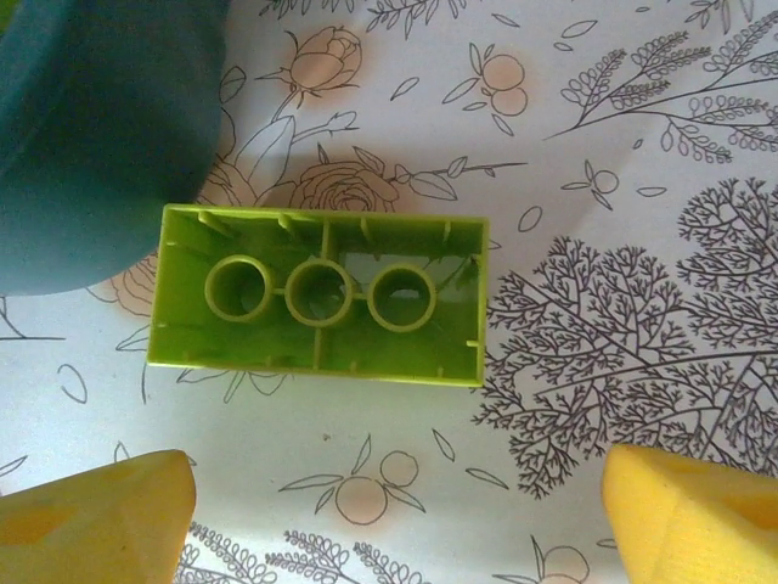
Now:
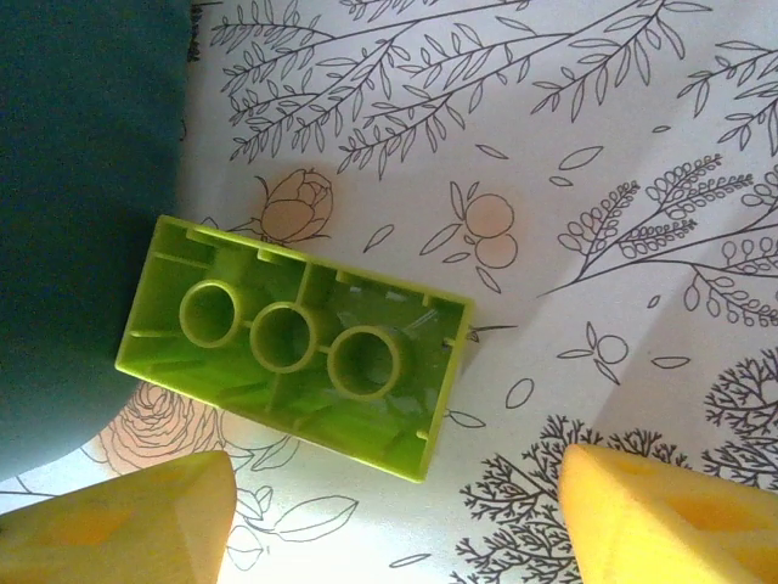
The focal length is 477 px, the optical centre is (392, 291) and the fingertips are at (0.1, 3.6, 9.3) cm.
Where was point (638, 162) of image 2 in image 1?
[625, 34]
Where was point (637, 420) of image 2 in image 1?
[626, 238]
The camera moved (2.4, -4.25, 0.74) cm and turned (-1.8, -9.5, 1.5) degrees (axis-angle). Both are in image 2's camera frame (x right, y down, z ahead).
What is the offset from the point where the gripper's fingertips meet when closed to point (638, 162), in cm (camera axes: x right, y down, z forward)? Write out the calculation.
Same point in image 1: (625, 34)
Lens distortion: small
Corrected for the turn = (625, 34) rotated by (1.8, 9.5, -1.5) degrees = (730, -22)
Parallax in y = -22 - 162 = -184 px
Pixels from centre = -22 - 291 = -313 px
Depth = (focal length * move down - pixels from centre * move ahead) / parallax = (477 * (-4.25) - (-313) * 0.74) / (-184) = (-2027.25 - (-231.62)) / (-184) = -1795.63 / (-184) = 9.8 cm
Right of the camera = (x - centre x) * depth / focal length = (638 - 392) * 9.8 / 477 = 5.1 cm
Down from the camera = (y - centre y) * depth / focal length = (162 - 291) * 9.8 / 477 = -2.7 cm
From the fingertips = (right, down, depth) - fingertips = (5.1, -2.7, 9.8) - (0.1, 3.6, 9.3) = (5.0, -6.3, 0.5) cm
If I closed now, would that point be between the fingertips? no
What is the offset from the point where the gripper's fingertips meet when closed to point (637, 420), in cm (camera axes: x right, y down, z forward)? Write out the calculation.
Same point in image 1: (626, 238)
Lens distortion: small
Corrected for the turn = (626, 238) rotated by (1.8, 9.5, -1.5) degrees = (733, 208)
Parallax in y = 208 - 420 = -212 px
Pixels from centre = 208 - 291 = -83 px
Depth = (focal length * move down - pixels from centre * move ahead) / parallax = (477 * (-4.25) - (-83) * 0.74) / (-212) = (-2027.25 - (-61.42)) / (-212) = -1965.83 / (-212) = 9.3 cm
Right of the camera = (x - centre x) * depth / focal length = (637 - 392) * 9.3 / 477 = 4.8 cm
Down from the camera = (y - centre y) * depth / focal length = (420 - 291) * 9.3 / 477 = 2.5 cm
From the fingertips = (right, down, depth) - fingertips = (4.8, 2.5, 9.3) - (0.1, 3.6, 9.3) = (4.7, -1.1, 0.0) cm
If I closed now, would that point be between the fingertips? maybe
